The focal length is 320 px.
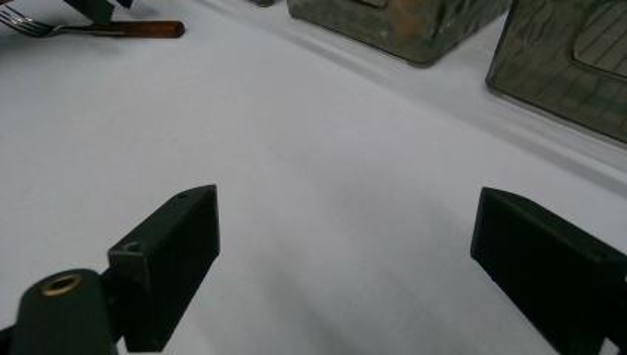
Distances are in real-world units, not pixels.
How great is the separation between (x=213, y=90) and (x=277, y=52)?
0.200 ft

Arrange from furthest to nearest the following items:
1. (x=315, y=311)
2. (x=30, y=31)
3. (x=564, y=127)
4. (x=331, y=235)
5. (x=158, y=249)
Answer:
(x=30, y=31)
(x=564, y=127)
(x=331, y=235)
(x=315, y=311)
(x=158, y=249)

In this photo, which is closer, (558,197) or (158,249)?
(158,249)

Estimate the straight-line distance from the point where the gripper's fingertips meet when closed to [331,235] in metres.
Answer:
0.039

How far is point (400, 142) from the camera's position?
17.6 cm

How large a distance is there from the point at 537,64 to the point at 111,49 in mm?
334

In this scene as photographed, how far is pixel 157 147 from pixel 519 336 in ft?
0.671

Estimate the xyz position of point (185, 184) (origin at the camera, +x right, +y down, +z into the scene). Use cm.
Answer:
(-7.0, 0.4, 17.6)

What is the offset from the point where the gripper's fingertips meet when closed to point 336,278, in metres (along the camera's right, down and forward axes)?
(0.001, 0.035, 0.020)

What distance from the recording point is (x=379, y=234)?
14.3 centimetres

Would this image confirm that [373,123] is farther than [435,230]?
Yes

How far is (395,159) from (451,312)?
0.079 m

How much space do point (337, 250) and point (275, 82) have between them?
137 mm

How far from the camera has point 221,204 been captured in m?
0.164

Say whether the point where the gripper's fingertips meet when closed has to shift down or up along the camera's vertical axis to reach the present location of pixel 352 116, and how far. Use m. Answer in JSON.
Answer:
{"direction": "up", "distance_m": 0.044}

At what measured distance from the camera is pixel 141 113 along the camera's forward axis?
8.84 inches

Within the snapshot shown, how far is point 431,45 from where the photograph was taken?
0.205m

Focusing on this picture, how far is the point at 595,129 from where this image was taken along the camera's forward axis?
163 millimetres

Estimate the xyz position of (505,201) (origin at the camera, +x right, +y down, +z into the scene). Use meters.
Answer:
(0.050, 0.006, 0.084)

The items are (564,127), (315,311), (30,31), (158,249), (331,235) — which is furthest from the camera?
(30,31)

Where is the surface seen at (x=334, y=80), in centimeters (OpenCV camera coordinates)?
(1.5, -6.6, 22.0)

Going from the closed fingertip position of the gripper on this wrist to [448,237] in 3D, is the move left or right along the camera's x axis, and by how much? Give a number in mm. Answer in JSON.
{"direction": "right", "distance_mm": 50}

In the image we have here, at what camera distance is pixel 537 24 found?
0.155m

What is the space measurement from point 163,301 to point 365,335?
0.260 ft

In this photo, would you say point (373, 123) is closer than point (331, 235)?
No

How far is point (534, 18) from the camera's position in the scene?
155 mm

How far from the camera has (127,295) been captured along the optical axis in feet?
0.202
